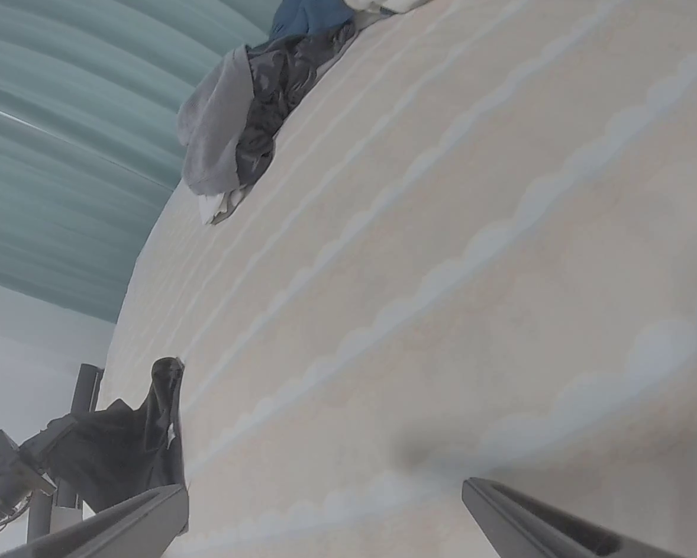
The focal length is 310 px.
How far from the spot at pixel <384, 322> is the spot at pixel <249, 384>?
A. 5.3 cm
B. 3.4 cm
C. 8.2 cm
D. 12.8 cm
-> D
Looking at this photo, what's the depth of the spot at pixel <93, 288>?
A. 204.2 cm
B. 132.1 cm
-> A
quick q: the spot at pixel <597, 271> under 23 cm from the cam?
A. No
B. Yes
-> B
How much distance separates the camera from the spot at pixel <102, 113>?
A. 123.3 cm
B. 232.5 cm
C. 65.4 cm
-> A
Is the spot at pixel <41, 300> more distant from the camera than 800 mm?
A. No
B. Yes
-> B
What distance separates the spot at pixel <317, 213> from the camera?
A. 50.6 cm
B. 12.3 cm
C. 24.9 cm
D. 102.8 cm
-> C
